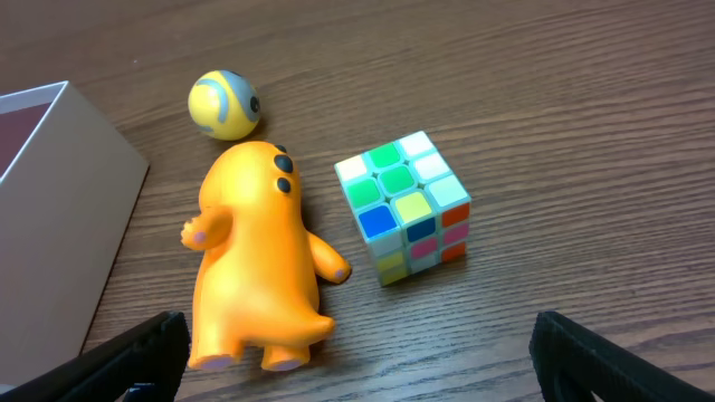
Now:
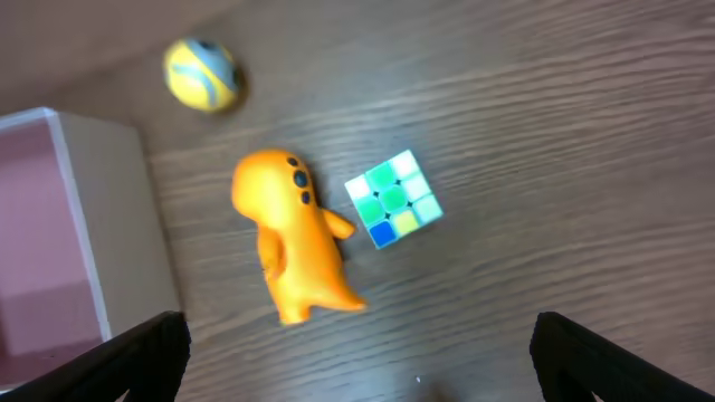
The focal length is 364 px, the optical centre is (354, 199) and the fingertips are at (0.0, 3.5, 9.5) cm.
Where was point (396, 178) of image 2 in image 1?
[404, 159]
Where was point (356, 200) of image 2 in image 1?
[347, 180]
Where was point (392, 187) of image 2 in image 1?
[397, 166]
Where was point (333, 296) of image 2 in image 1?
[280, 307]
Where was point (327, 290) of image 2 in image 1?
[274, 296]
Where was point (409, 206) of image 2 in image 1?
[419, 187]
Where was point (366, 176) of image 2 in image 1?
[365, 157]
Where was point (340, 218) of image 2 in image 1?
[331, 249]
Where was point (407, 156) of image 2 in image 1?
[420, 137]
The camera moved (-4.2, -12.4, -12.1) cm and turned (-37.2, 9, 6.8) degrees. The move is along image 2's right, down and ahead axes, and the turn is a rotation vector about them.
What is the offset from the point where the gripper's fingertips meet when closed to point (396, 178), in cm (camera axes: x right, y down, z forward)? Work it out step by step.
Same point in image 1: (404, 159)
Lens distortion: small
Without the rotation = (404, 159) rotated by (37.2, -9, -6.8) degrees = (327, -149)
Parallax in y = -149 - 178 = -327 px
Pixels from centre = -149 - 199 = -348 px
Depth = (focal length * move down - pixels from centre * move ahead) / parallax = (364 * (-12.4) - (-348) * (-12.1)) / (-327) = (-4513.6 - 4210.8) / (-327) = -8724.4 / (-327) = 26.7 cm
Right of the camera = (x - centre x) * depth / focal length = (396 - 354) * 26.7 / 364 = 3.1 cm
Down from the camera = (y - centre y) * depth / focal length = (178 - 199) * 26.7 / 364 = -1.5 cm
From the fingertips = (right, down, depth) - fingertips = (3.1, -1.5, 26.7) - (0.0, 3.5, 9.5) = (3.1, -5.0, 17.2) cm
If I closed now, would that point be between the fingertips? no
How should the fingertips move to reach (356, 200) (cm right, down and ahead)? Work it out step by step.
Same point in image 1: (347, 180)
Lens distortion: small
Without the rotation = (347, 180) rotated by (37.2, -9, -6.8) degrees = (255, -106)
Parallax in y = -106 - 200 = -306 px
Pixels from centre = -106 - 199 = -305 px
Depth = (focal length * move down - pixels from centre * move ahead) / parallax = (364 * (-12.4) - (-305) * (-12.1)) / (-306) = (-4513.6 - 3690.5) / (-306) = -8204.1 / (-306) = 26.8 cm
Right of the camera = (x - centre x) * depth / focal length = (356 - 354) * 26.8 / 364 = 0.1 cm
Down from the camera = (y - centre y) * depth / focal length = (200 - 199) * 26.8 / 364 = 0.1 cm
From the fingertips = (right, down, depth) - fingertips = (0.1, 0.1, 26.8) - (0.0, 3.5, 9.5) = (0.1, -3.4, 17.3) cm
If I closed now, would that point be between the fingertips? no
